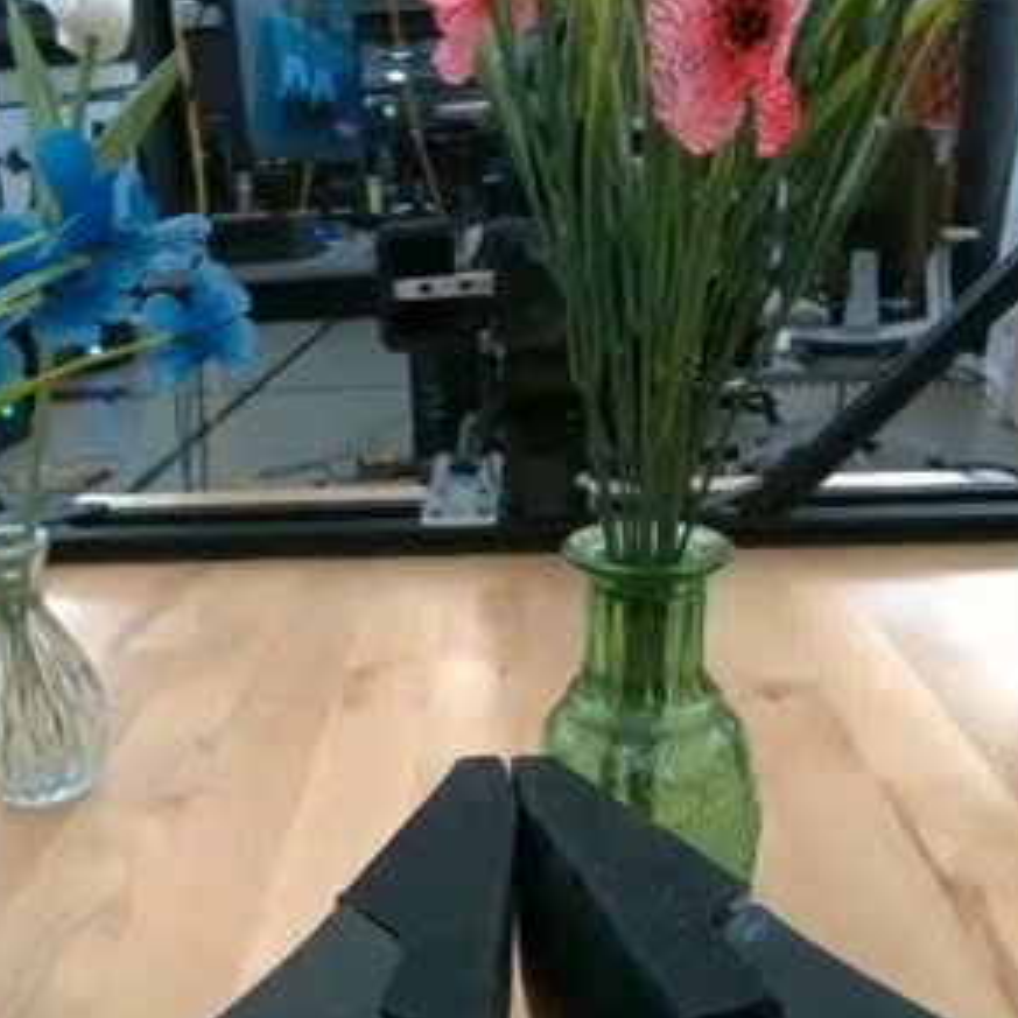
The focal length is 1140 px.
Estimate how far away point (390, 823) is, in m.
0.455
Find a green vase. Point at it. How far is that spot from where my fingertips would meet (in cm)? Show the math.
Where the fingertips would meet: at (513, 829), depth ≈ 11.0 cm
Green vase: at (645, 725), depth ≈ 33.8 cm
Ahead = object depth − fingertip depth = 33.8 − 11.0 = 22.8 cm
Right of the fingertips ≈ 6.0 cm
Down from the fingertips ≈ 0.9 cm
Straight-line distance = √(ahead² + right² + down²) = √(22.8² + 6.0² + 0.9²) = 23.6 cm
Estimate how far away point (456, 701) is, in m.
0.558
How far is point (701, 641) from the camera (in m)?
0.337
